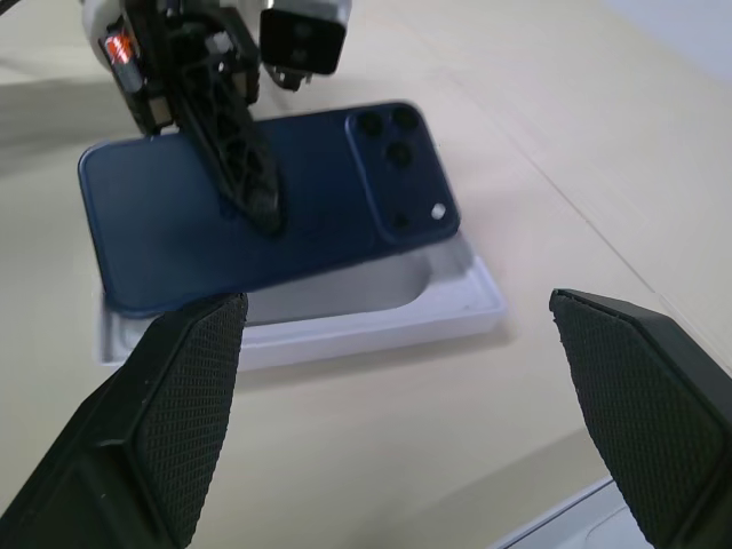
So how much further back is the surface at (x=658, y=297) than the flat white insert at (x=378, y=315), then? Reply in plain English.
=> The difference in camera distance, the surface at (x=658, y=297) minus the flat white insert at (x=378, y=315), is 5.0 centimetres.
what is distance of the surface at (x=378, y=114) to the camera
Reply in plain English.
=> Measured from the camera, the surface at (x=378, y=114) is 20.0 centimetres away.
Give me the range from the camera to the surface at (x=324, y=325). Reply in plain English.
=> The surface at (x=324, y=325) appears at a camera distance of 21.3 centimetres.
whats closer to the camera the surface at (x=284, y=48) or the surface at (x=650, y=315)
Reply in plain English.
=> Of the surface at (x=650, y=315) and the surface at (x=284, y=48), the one nearer the lens is the surface at (x=650, y=315).
What's the depth of the surface at (x=157, y=132) in this frame? Reply in plain English.
=> Measured from the camera, the surface at (x=157, y=132) is 19.7 centimetres away.
Between the surface at (x=658, y=297) and the flat white insert at (x=378, y=315), how far is it? Reply in plain English.
=> Straight-line distance, the flat white insert at (x=378, y=315) to the surface at (x=658, y=297): 18.0 centimetres.
I need to know: is the surface at (x=359, y=152) over 30 centimetres from the camera?
=> No
In three-dimensional space, how far apart are the surface at (x=324, y=325) and the surface at (x=157, y=132)? Reply in plain English.
=> The actual distance between the surface at (x=324, y=325) and the surface at (x=157, y=132) is close to 11.4 centimetres.
